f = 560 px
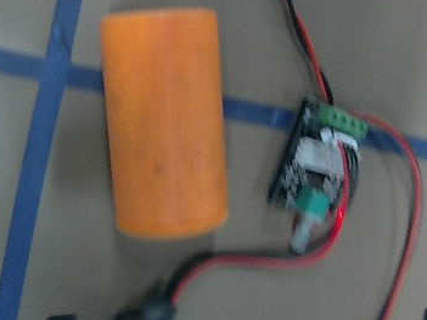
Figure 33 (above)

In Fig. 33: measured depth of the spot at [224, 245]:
10 inches
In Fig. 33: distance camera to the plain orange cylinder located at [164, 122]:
8 inches
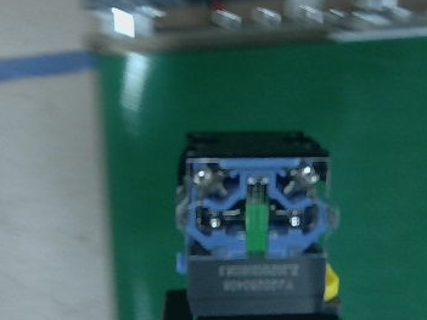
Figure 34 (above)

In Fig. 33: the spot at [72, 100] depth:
9 inches
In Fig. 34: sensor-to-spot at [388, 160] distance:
9 inches
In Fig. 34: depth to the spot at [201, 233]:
5 inches
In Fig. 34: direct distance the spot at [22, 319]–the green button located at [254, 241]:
7 inches
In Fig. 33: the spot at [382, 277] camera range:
11 inches
